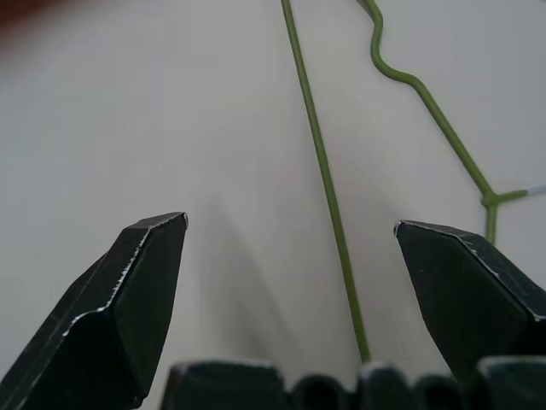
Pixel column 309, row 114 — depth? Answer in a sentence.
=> Relative to the camera, pixel column 309, row 114 sits at a depth of 154 mm.
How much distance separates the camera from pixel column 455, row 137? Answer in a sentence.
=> The distance between the lens and pixel column 455, row 137 is 147 mm.
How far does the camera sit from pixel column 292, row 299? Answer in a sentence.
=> The z-distance from the camera to pixel column 292, row 299 is 130 mm.
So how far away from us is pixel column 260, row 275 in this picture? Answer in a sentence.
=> The photo places pixel column 260, row 275 at a depth of 132 mm.
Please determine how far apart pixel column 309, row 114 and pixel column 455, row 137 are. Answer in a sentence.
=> The Euclidean distance from pixel column 309, row 114 to pixel column 455, row 137 measures 65 mm.
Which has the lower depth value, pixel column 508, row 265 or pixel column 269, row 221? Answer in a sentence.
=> Between pixel column 508, row 265 and pixel column 269, row 221, the one more in the foreground is pixel column 508, row 265.
